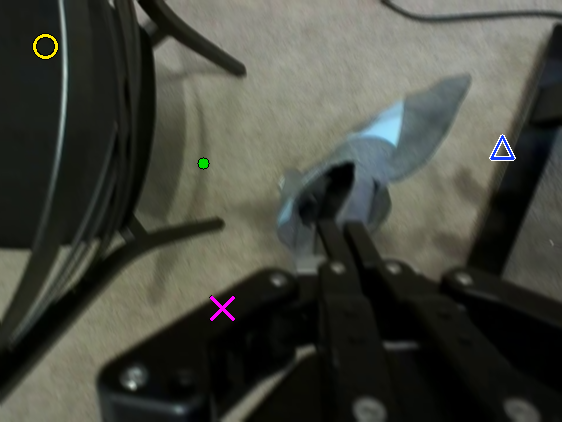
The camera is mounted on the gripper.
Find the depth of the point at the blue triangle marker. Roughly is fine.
104 centimeters
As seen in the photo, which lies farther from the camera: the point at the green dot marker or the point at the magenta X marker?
the point at the green dot marker
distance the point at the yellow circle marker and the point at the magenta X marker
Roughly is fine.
70 centimeters
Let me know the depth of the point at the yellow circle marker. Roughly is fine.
64 centimeters
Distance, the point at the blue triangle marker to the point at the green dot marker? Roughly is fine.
74 centimeters
